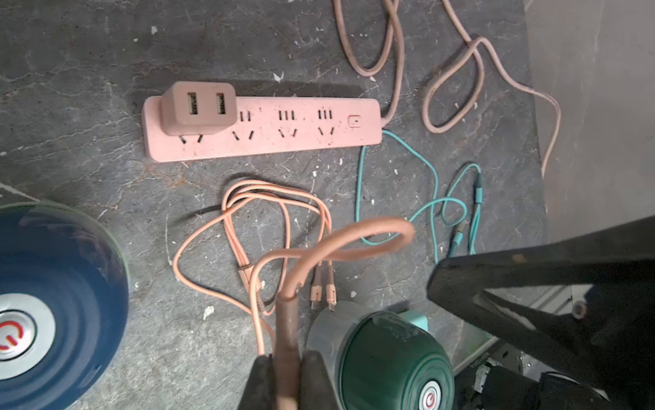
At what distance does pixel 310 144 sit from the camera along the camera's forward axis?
29.8 cm

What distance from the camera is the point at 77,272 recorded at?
0.127 meters

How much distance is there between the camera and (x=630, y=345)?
130 mm

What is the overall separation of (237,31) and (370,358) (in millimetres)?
280

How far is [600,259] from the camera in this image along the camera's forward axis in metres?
0.121

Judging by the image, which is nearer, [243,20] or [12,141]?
[12,141]

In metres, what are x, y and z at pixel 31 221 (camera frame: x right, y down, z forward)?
(-0.118, 0.006, 0.120)

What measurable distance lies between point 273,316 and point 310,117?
0.174m

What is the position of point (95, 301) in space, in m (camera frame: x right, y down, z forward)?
(-0.098, 0.038, 0.131)

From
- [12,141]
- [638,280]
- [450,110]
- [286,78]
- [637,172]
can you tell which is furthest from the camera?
[637,172]

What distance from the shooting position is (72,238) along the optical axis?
129 millimetres

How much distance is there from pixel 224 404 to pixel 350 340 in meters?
0.120

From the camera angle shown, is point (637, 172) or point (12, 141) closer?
point (12, 141)

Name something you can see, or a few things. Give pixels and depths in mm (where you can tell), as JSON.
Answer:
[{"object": "pink adapter", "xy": [197, 112], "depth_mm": 192}, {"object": "pink cable", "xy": [286, 332]}, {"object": "pink power strip", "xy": [276, 136], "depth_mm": 277}]

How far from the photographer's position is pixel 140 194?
0.237 meters

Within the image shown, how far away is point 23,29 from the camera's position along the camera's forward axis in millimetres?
190

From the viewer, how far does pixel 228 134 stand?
25.1cm

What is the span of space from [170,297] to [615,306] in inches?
10.15
